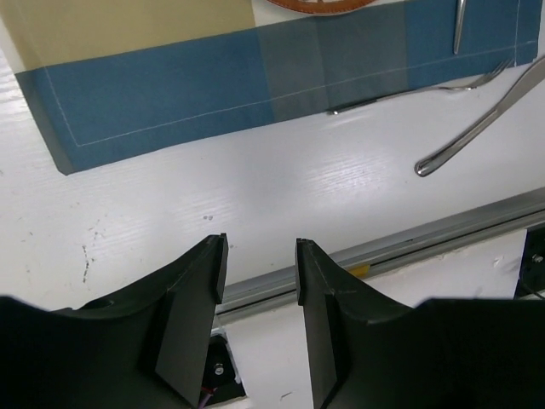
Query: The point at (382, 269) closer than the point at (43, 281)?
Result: No.
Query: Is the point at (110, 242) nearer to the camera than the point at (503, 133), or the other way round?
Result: The point at (110, 242).
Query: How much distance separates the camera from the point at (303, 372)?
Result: 17.1 inches.
